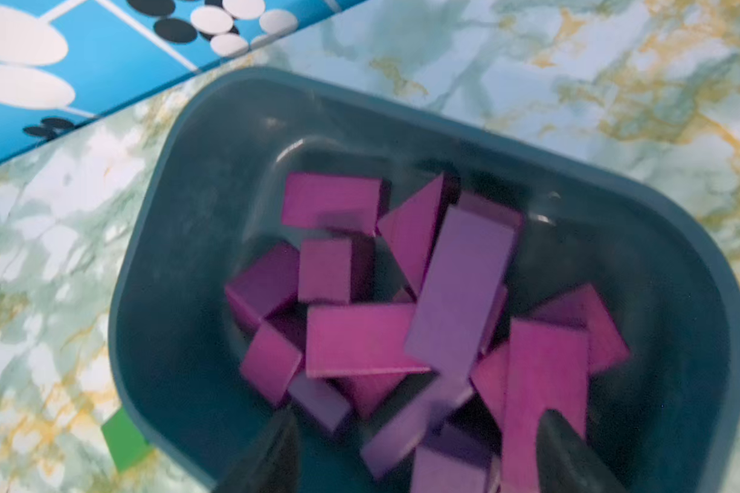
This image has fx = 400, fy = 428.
<question>After turning the image 90 degrees clockwise, is the purple bar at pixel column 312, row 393 above or below the purple brick at pixel column 473, row 246?</question>
<answer>above</answer>
<question>A scan reads the image's pixels row by row starting from the top. Which does it reach first, the purple cube at pixel column 264, row 289 or the purple bar?</question>
<answer>the purple cube</answer>
